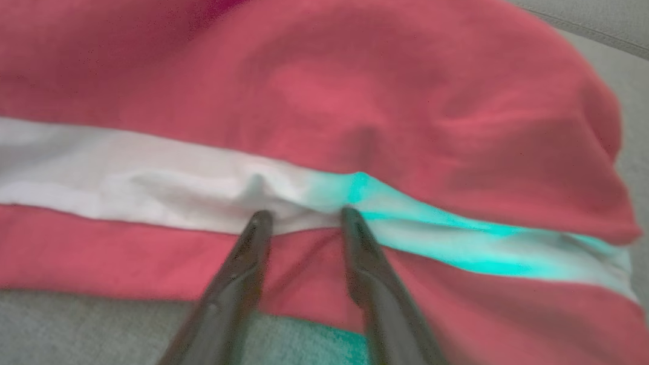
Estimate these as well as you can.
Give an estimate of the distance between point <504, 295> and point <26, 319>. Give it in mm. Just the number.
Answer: 153
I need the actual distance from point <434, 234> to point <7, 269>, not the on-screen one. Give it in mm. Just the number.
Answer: 145
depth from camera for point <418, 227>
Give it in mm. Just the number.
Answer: 99
